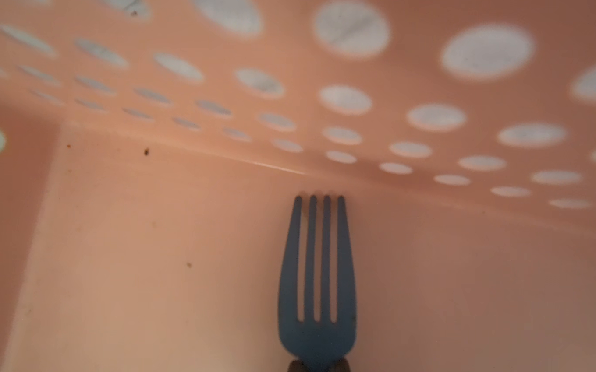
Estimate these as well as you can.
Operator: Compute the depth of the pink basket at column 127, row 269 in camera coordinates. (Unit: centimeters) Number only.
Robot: 10.2
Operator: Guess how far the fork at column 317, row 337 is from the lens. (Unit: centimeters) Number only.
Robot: 8.2
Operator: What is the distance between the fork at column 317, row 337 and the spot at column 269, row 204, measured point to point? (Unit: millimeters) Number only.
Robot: 41
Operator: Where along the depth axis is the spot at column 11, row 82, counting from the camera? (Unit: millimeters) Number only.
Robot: 81
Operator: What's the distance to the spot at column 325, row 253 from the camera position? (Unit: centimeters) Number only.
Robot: 8.6
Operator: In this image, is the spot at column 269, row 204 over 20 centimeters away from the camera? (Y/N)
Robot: N
